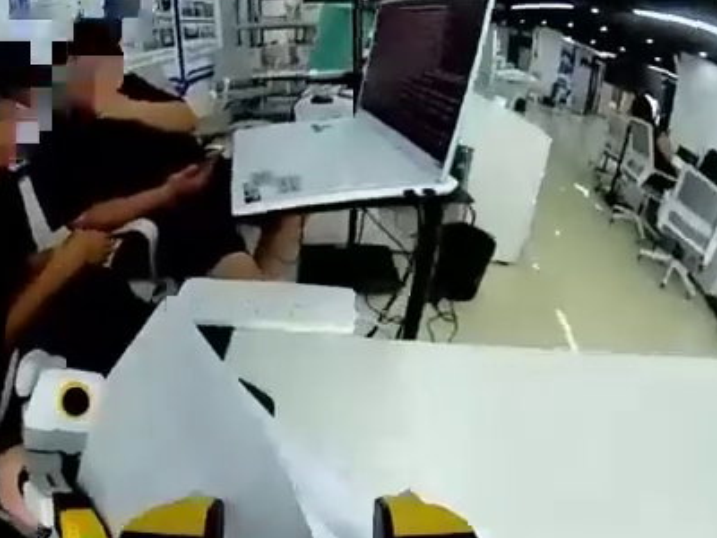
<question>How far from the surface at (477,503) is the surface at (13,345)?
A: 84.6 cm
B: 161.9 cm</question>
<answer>A</answer>
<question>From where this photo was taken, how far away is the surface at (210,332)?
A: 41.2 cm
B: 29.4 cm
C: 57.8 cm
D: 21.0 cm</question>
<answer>A</answer>
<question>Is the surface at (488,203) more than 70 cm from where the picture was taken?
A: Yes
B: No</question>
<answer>A</answer>
